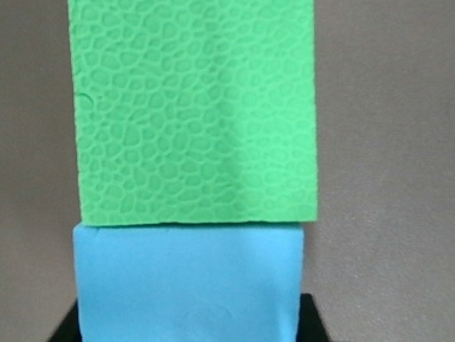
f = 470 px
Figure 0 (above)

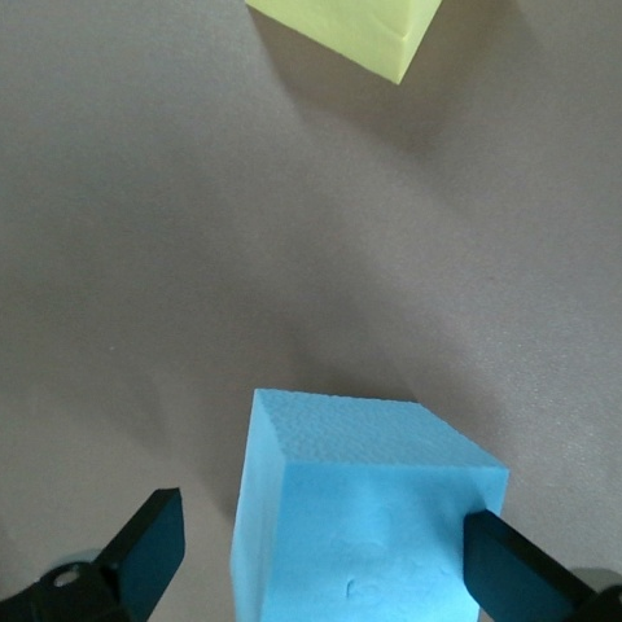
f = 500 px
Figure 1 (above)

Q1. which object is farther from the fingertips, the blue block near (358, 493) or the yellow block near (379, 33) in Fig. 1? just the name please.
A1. The yellow block

